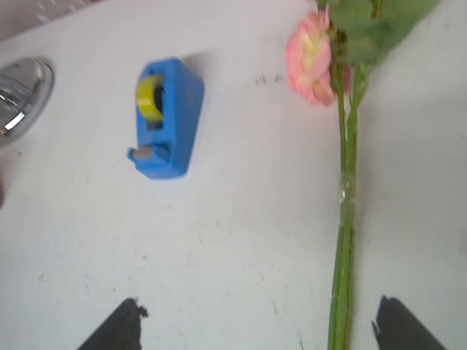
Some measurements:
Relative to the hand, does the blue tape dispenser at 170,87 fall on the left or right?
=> Left, that's it.
